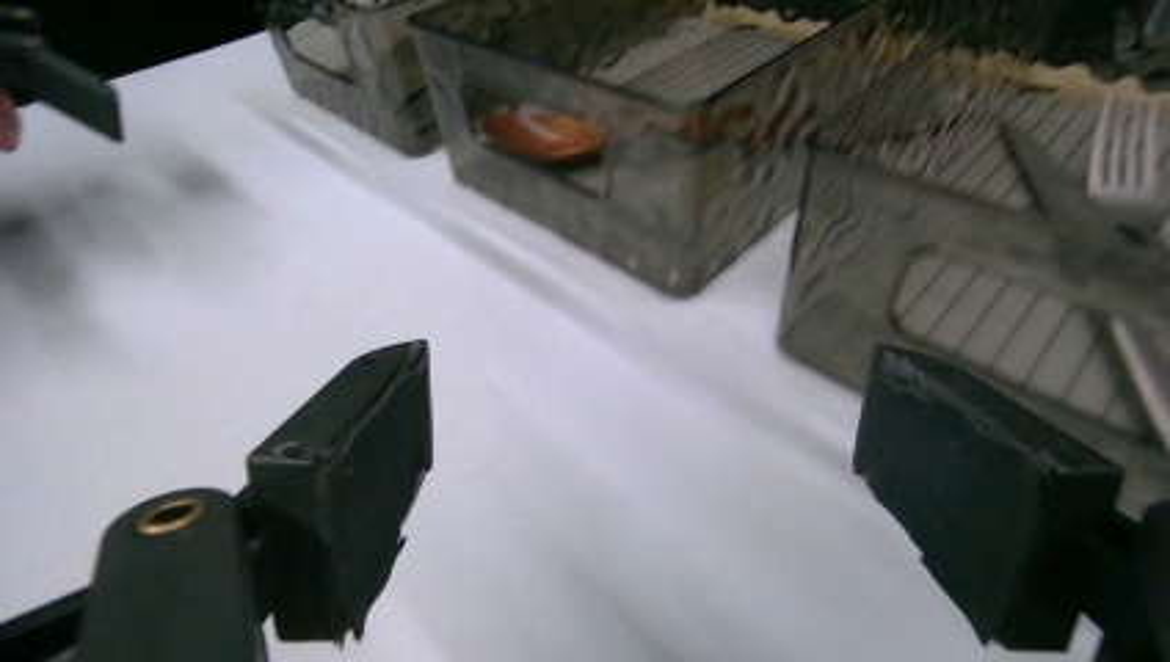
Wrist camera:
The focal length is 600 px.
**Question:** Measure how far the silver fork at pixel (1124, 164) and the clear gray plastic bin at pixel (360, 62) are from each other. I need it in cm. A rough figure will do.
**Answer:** approx. 36 cm

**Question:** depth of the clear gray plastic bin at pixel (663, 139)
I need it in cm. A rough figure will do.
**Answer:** approx. 18 cm

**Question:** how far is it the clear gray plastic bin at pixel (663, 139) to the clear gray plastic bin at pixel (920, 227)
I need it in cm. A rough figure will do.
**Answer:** approx. 8 cm

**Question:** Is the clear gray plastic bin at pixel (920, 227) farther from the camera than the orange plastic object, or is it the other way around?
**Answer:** the orange plastic object

